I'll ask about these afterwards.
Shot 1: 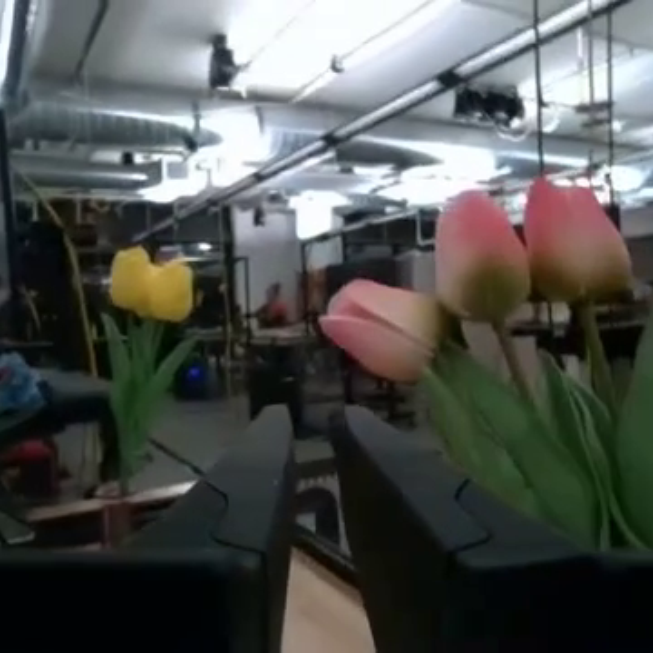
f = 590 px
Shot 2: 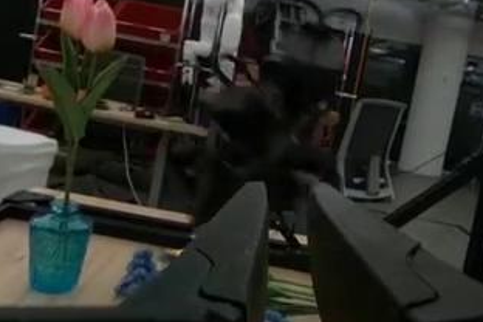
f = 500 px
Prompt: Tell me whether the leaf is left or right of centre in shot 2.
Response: Left.

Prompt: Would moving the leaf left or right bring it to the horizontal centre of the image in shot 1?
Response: Left.

